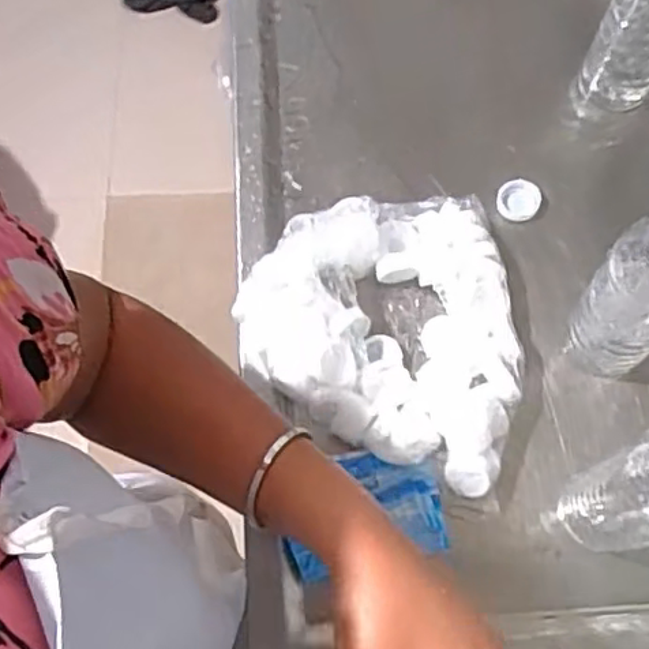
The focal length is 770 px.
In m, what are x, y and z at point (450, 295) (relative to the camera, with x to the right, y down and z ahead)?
(0.091, -0.021, 0.565)

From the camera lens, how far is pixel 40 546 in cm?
23.4

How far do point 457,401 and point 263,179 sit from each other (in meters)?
0.238

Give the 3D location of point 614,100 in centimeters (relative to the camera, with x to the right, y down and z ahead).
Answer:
(24.0, -18.5, 65.6)

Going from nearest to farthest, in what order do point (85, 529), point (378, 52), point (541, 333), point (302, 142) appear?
point (85, 529) < point (541, 333) < point (302, 142) < point (378, 52)

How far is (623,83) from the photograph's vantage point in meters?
0.617

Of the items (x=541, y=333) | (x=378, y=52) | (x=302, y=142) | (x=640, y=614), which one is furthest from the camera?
(x=378, y=52)

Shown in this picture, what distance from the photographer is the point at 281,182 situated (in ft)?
2.030

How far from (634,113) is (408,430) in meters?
0.345

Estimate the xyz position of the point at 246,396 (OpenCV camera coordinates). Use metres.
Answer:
(-0.043, 0.039, 0.418)

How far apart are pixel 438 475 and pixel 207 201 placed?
48.06 inches

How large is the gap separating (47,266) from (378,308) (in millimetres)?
305

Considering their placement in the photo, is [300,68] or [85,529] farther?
[300,68]

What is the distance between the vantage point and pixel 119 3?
1899 millimetres

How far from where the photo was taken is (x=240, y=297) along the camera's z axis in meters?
0.553

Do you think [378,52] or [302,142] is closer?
[302,142]

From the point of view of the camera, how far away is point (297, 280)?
542 millimetres

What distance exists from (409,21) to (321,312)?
0.466 m

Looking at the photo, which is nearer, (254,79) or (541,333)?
(541,333)

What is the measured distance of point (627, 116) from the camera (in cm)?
66.2

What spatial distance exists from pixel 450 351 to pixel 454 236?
88 mm

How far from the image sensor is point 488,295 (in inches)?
22.04

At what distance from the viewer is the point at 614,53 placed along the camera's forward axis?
1.940 feet
